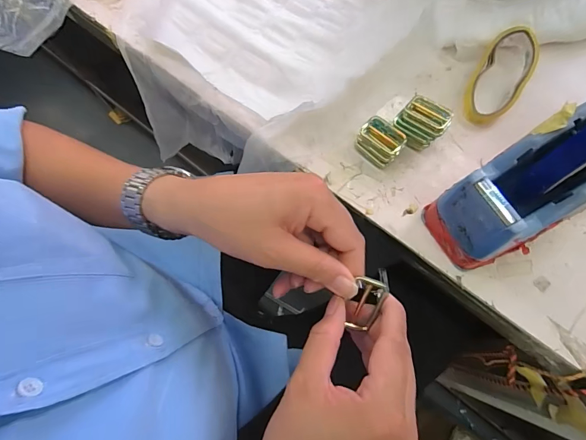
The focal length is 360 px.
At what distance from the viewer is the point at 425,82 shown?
410mm

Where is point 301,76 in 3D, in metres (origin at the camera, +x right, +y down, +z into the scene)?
(0.010, -0.161, 0.402)

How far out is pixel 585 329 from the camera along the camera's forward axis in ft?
1.03

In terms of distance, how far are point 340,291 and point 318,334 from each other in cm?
3.5

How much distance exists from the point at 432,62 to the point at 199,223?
32.9cm

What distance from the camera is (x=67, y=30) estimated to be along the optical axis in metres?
0.97

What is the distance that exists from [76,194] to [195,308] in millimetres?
139

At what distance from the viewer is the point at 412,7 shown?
0.41 metres

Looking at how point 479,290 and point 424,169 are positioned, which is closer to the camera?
point 479,290

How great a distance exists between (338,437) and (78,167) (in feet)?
0.95

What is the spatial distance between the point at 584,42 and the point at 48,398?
1.900ft

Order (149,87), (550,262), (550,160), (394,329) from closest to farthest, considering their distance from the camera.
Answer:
(394,329) < (550,160) < (550,262) < (149,87)

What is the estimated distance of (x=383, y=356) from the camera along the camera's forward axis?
228 millimetres

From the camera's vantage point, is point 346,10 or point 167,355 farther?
point 346,10

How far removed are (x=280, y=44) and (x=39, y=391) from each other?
39.2 centimetres

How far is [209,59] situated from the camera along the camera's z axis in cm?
42.5

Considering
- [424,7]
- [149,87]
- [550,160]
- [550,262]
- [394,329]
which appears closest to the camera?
[394,329]

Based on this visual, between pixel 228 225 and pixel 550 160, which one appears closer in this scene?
pixel 228 225

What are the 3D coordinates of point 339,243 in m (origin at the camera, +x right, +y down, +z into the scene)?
(0.034, 0.017, 0.262)

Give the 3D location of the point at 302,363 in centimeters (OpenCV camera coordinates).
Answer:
(0.7, 9.6, 24.4)

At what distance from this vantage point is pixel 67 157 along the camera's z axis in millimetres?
322

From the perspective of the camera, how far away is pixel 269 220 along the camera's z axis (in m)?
0.24

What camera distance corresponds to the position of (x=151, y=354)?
0.26 metres
